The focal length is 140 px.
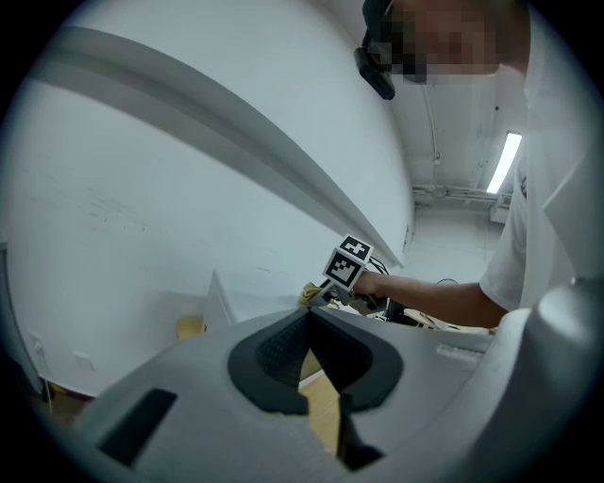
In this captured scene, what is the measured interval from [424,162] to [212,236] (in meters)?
3.100

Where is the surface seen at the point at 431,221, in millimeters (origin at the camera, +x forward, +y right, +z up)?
(2806, 3147, 483)

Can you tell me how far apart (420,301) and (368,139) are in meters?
1.131

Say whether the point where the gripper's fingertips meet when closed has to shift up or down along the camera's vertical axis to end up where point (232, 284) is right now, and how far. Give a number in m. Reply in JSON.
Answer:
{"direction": "down", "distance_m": 0.062}

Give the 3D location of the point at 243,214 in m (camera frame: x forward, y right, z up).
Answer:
(0.550, -0.245, 0.107)

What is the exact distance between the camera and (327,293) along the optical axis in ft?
0.972

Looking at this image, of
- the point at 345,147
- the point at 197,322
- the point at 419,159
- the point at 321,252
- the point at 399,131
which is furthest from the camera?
the point at 419,159

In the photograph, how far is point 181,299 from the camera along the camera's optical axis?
415mm

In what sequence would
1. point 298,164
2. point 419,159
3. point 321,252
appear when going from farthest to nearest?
point 419,159 → point 321,252 → point 298,164

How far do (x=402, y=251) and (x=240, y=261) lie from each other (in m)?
2.774

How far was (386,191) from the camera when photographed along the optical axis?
1.244 m

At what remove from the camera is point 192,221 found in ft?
1.381

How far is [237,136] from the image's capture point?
1.503 feet

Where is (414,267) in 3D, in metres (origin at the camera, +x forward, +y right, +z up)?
(2.802, 2.575, -0.623)

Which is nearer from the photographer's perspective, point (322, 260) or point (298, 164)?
point (298, 164)

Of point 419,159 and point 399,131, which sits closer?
point 399,131

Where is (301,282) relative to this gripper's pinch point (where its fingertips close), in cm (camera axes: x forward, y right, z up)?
(73.2, -2.3, -20.1)

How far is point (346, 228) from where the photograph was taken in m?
1.098

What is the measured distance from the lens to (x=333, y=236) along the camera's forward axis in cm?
99.1

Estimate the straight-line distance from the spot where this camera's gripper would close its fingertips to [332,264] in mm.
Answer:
153

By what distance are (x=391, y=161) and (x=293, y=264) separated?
1519mm

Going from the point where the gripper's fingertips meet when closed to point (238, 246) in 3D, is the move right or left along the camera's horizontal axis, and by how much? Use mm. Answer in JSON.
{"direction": "left", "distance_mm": 278}

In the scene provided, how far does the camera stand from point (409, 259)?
2933mm

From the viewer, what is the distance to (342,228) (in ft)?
3.453

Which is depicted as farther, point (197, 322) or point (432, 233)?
point (432, 233)

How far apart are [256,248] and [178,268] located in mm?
317

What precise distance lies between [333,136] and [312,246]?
2.035 feet
